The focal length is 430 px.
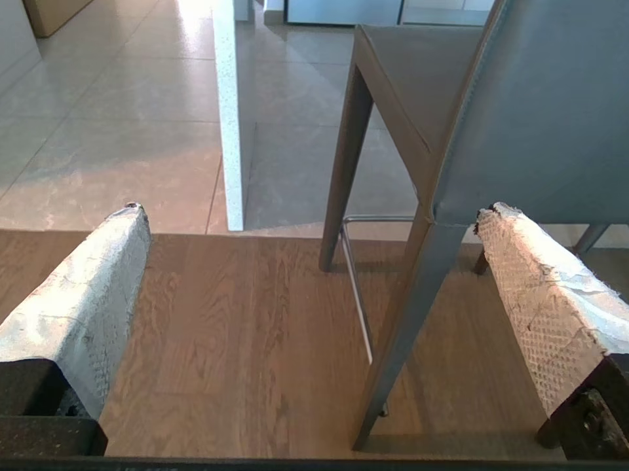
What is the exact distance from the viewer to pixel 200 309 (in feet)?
3.03

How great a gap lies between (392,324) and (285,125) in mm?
1154

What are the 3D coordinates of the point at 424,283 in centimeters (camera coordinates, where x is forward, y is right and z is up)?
(45.7, 11.3, -5.0)

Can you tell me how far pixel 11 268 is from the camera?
94.7cm

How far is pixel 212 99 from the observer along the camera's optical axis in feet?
5.37

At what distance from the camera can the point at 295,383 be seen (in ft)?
2.70

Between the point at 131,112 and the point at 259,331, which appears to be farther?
the point at 131,112

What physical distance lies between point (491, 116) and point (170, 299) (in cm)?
79.4

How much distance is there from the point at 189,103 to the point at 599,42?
1523 mm

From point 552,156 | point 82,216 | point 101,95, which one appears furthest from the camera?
point 101,95

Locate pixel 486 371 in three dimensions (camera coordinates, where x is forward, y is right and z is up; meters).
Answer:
(0.885, 0.343, -0.274)

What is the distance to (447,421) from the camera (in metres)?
0.80

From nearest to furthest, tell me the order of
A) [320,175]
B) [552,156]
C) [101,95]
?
[552,156]
[320,175]
[101,95]

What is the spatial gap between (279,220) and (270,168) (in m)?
0.25

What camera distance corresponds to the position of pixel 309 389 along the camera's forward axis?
81.8 cm

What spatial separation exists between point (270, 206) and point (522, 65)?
94.5 centimetres

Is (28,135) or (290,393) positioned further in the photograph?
(28,135)

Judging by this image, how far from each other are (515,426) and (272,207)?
0.76 metres

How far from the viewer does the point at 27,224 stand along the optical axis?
1050mm

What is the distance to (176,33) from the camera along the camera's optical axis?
2148mm

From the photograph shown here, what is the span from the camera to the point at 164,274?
0.98 meters

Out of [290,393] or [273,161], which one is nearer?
[290,393]

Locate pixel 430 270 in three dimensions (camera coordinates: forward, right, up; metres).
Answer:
(0.445, 0.116, -0.036)
